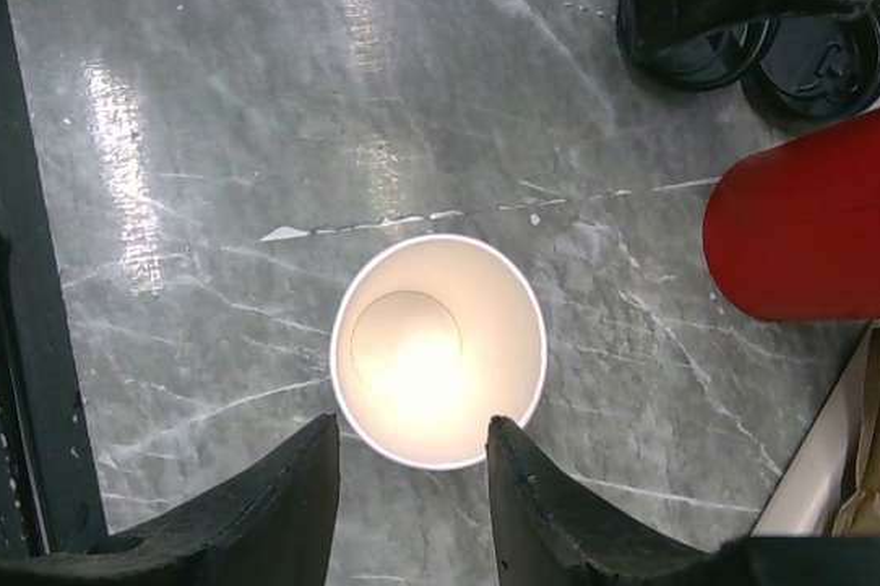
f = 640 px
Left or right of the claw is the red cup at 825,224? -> Right.
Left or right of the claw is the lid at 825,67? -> Right.
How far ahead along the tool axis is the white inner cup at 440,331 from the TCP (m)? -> Looks like 0.152m.
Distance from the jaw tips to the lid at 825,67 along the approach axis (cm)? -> 29.2cm more.
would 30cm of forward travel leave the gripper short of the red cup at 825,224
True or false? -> False.
